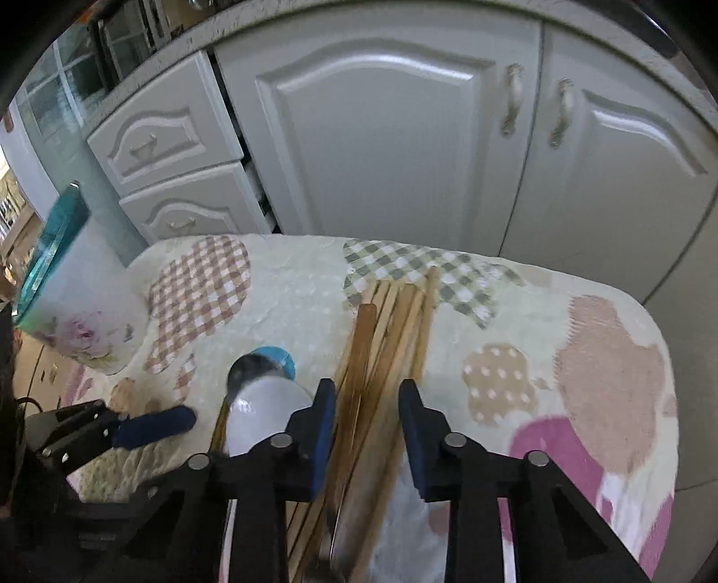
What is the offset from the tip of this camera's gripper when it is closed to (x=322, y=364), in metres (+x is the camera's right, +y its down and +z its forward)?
(-0.024, -0.009, 0.030)

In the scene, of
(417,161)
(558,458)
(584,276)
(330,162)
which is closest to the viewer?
(558,458)

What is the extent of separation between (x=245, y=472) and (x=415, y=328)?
0.124m

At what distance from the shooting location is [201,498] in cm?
5.3

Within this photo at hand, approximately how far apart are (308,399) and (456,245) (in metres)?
0.430

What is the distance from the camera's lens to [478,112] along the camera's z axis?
10.31 inches

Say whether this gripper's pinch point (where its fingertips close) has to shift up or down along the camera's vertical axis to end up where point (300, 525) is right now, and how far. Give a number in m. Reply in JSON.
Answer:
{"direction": "down", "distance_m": 0.068}

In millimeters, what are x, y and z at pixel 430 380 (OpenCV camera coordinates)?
(38, 34, 146)

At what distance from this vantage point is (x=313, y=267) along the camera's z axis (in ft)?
0.655

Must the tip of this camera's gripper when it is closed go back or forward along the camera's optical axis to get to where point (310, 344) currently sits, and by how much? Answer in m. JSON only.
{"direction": "forward", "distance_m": 0.038}

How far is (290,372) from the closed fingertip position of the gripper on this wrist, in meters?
0.052

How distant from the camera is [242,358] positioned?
14.9cm

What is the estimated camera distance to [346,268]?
0.194 metres

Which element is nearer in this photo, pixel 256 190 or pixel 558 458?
pixel 558 458

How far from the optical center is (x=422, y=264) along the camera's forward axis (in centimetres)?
18.9

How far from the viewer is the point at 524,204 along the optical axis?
36.0 centimetres

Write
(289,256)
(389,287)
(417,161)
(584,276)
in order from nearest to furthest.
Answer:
(389,287)
(289,256)
(417,161)
(584,276)

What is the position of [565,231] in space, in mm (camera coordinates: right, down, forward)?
(355, -151, 369)

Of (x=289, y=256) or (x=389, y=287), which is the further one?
(x=289, y=256)

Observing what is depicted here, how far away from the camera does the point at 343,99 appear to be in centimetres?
28.8

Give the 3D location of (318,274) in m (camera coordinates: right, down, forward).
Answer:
(-0.031, -0.031, 0.196)

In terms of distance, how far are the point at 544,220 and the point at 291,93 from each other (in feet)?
1.452

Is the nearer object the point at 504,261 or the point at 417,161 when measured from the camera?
the point at 504,261

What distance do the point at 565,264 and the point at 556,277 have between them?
1.213ft

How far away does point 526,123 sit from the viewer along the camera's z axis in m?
0.248

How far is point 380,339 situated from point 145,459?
18.8cm
